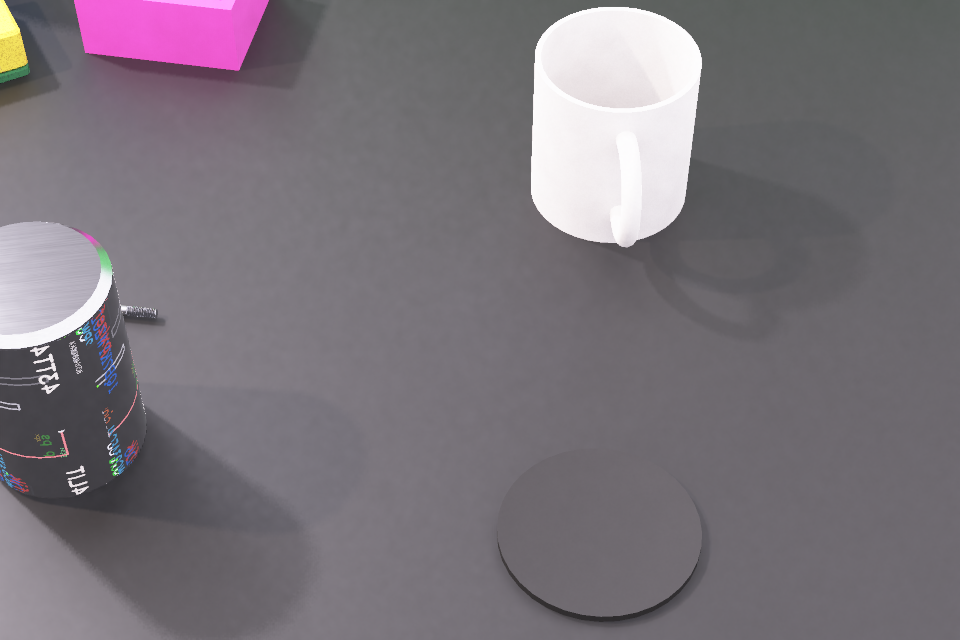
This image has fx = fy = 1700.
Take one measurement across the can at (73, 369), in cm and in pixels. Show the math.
Physical size ≈ 12.3 cm
Opposite edges: (73, 228), (73, 495)
Size in pixels = 495 - 228 = 267 px
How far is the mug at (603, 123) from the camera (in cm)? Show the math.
Physical size ≈ 8.0 cm
Opposite edges: (533, 115), (692, 135)
Size in pixels = √((692 - 533)² + (135 - 115)²) = 160 px
Distance from the camera = focal length × physical size / size in pixels = 1700 × 8.0 / 160 = 85.0 cm
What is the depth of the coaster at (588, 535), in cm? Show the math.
Physical size ≈ 9.0 cm
Opposite edges: (497, 535), (701, 535)
Size in pixels = 701 - 497 = 204 px
Distance from the camera = focal length × physical size / size in pixels = 1700 × 9.0 / 204 = 75.0 cm
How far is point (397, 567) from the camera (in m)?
0.75
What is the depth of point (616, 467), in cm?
78.0
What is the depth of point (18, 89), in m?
0.97
